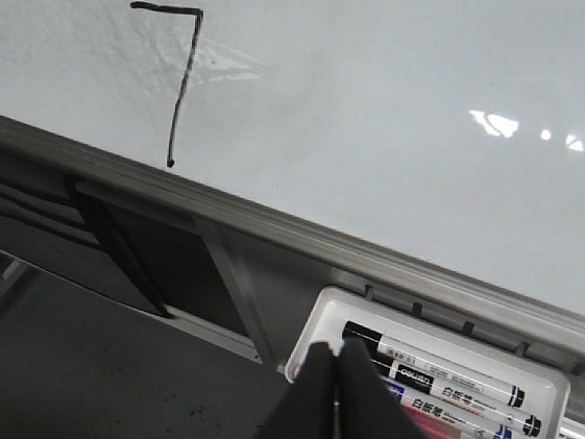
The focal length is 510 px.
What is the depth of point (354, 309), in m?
0.416
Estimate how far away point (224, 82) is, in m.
0.280
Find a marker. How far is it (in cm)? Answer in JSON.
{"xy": [502, 391], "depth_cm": 37.8}
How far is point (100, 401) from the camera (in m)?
1.086
